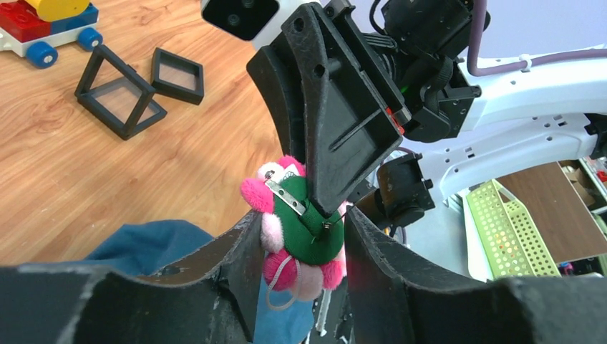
[request] To push the blue brick near (76, 21) off the nearer of the photo's left and right edges, which side of it do I poke, right or left?
[reply] right
[request] Relative to the gripper, which way, right or left in the camera view, is the blue brick near (76, 21)'s sideways misalignment?
[reply] left
[request] Would the horizontal pixel coordinate of the centre be larger than that of the garment near (144, 246)?
[reply] yes
